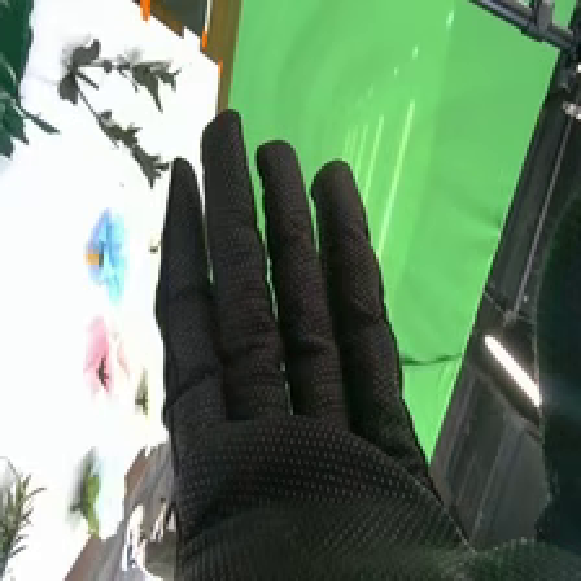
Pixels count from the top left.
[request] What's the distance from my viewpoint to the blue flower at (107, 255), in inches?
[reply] 10
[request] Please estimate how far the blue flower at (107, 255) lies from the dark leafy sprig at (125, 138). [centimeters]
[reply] 6
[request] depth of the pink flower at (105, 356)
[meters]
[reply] 0.26
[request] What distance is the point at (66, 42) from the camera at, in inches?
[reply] 7
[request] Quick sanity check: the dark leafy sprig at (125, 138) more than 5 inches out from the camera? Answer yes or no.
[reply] Yes.
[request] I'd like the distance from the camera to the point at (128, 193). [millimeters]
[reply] 266
